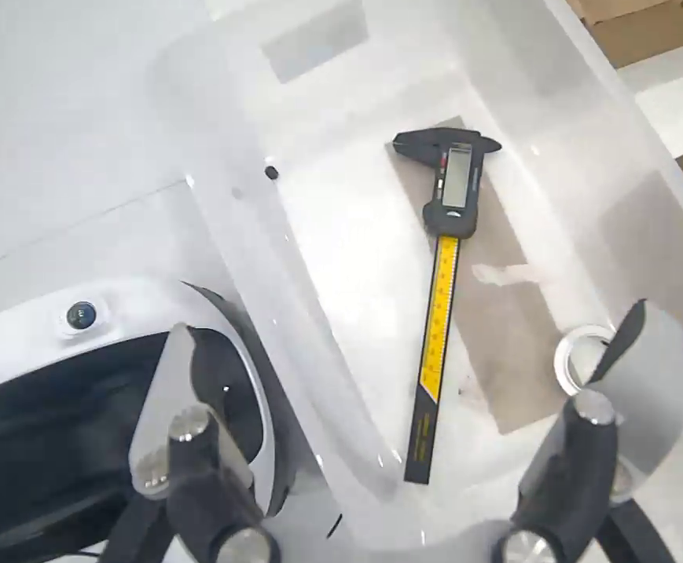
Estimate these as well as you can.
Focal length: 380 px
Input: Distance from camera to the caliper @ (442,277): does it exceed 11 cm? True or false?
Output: true
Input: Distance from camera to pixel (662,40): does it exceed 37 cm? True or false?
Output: false
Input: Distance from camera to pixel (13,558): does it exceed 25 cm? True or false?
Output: true
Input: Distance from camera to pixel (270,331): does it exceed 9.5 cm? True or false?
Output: true
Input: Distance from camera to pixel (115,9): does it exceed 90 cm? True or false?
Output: true
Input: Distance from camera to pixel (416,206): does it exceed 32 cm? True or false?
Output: false
